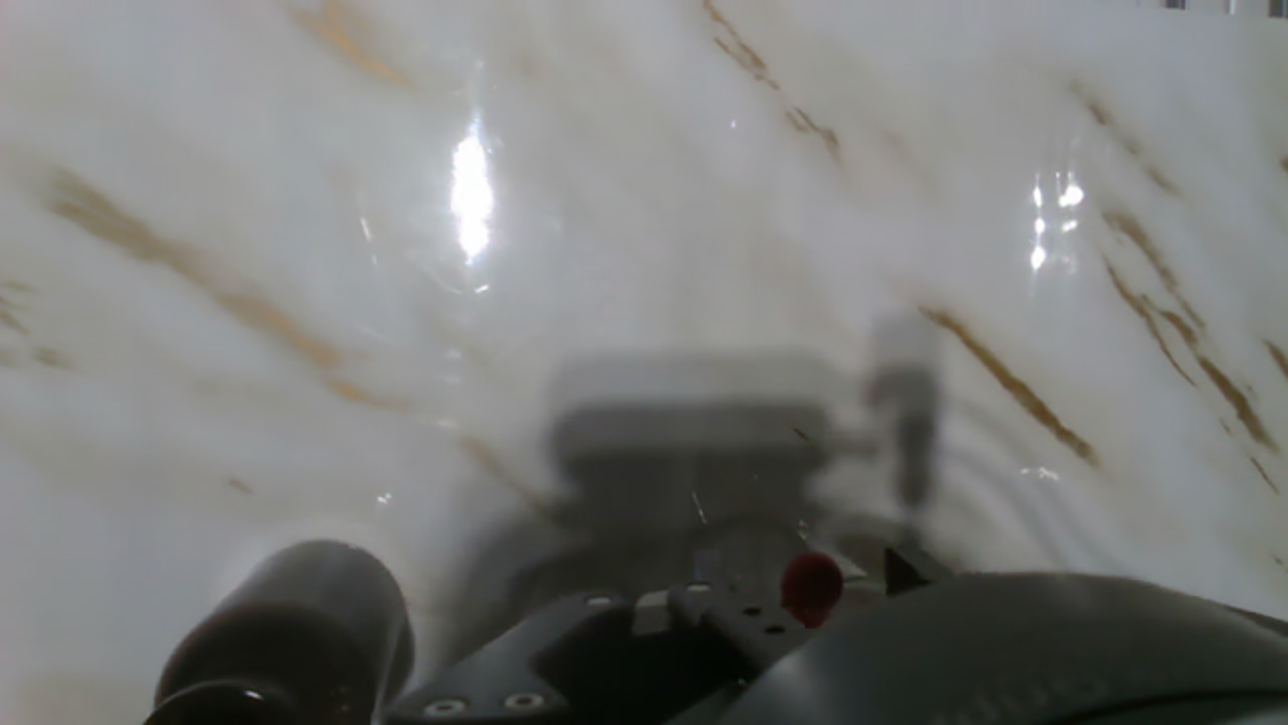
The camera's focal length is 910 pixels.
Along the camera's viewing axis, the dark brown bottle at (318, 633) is 24 centimetres out.
